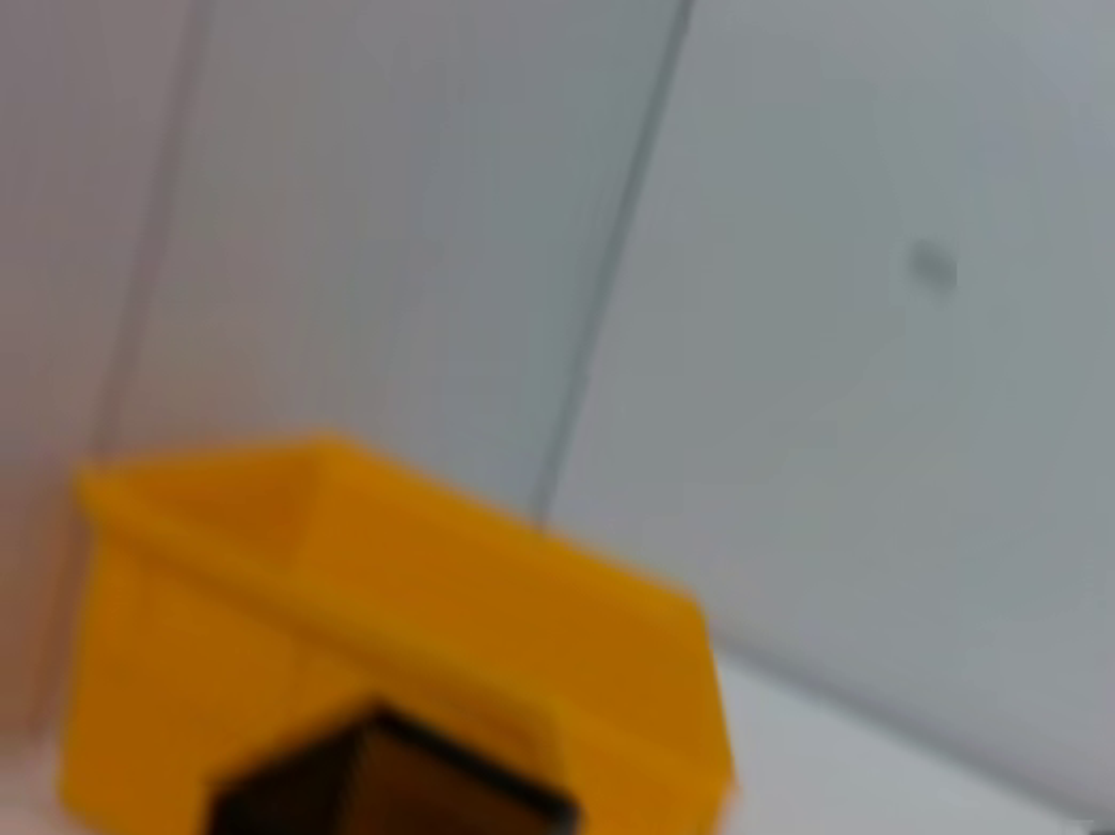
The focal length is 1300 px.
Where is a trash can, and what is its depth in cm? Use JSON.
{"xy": [387, 631], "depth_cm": 40.4}
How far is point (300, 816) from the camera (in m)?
0.352
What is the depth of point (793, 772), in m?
0.676
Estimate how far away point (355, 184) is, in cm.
56.1
